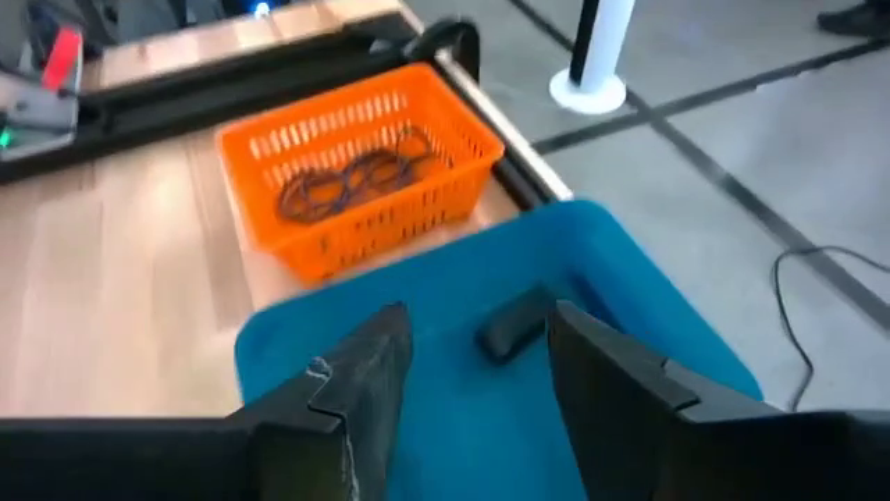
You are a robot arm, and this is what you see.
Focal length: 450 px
The blue basket at pixel <626, 320> vs. the orange basket at pixel <363, 174> — which is nearer the gripper?
blue basket
